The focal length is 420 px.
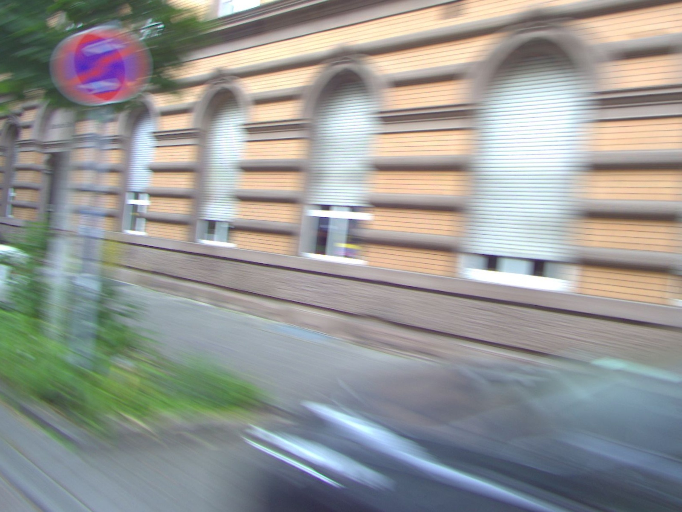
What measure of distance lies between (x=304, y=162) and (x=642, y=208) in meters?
5.38

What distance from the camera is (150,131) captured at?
11.4m

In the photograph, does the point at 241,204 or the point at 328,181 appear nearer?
the point at 328,181

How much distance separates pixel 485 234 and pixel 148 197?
8.27 meters

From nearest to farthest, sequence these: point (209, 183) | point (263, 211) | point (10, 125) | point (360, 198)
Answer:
1. point (360, 198)
2. point (263, 211)
3. point (209, 183)
4. point (10, 125)

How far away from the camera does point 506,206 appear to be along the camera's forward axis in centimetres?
602

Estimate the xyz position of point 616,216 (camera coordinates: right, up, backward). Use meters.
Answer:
(3.33, 0.46, -4.90)

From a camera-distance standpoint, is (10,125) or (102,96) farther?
(10,125)

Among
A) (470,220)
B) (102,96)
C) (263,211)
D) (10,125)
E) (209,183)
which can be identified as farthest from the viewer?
(10,125)

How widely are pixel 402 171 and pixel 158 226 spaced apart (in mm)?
6524

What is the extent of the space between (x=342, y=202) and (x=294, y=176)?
1.05 meters

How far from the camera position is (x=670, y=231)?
15.2 ft

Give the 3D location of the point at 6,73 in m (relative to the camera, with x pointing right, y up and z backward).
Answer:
(-3.00, 1.57, -4.02)

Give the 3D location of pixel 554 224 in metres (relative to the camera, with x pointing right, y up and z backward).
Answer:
(2.94, 0.41, -5.63)

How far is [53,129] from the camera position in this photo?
13870mm

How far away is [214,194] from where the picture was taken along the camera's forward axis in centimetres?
979

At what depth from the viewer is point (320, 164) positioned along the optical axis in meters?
8.09

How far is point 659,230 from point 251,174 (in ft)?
22.6

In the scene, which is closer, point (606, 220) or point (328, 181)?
point (606, 220)

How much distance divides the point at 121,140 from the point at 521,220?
10.4m

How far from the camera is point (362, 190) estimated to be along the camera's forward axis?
7.46m

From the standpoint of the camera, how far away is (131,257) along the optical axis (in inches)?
428

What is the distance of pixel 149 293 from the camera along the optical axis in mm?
9692
